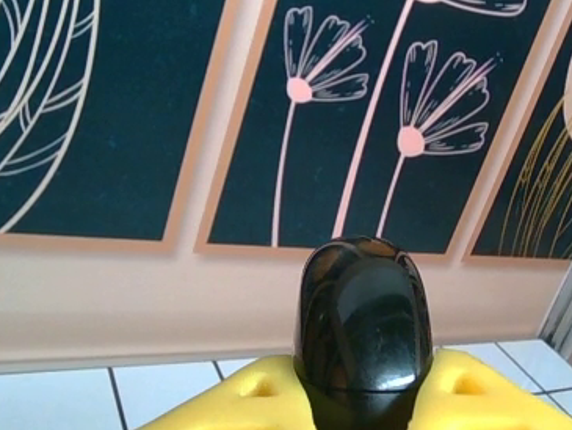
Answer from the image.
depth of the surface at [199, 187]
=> 57.6cm
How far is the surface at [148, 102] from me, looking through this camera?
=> 51.9cm
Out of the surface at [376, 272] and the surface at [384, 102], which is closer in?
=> The surface at [376, 272]
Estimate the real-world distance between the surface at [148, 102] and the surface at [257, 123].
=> 10.0cm
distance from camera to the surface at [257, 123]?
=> 56.7cm
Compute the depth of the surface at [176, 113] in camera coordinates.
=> 53.3cm
